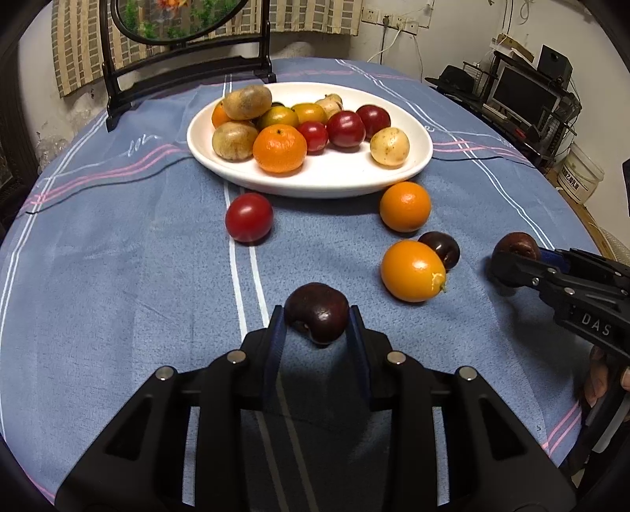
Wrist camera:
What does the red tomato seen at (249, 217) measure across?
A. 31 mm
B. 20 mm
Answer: A
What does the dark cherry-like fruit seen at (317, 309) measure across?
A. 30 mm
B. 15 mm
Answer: A
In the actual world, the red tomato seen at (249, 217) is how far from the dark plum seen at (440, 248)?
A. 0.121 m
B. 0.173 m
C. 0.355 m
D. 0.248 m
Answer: A
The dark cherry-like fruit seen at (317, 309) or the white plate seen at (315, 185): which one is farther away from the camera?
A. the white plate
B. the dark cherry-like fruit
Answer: A
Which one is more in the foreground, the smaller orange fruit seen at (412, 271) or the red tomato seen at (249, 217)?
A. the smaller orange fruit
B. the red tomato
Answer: A
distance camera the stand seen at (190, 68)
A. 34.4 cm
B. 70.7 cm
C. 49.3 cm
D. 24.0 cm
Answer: A
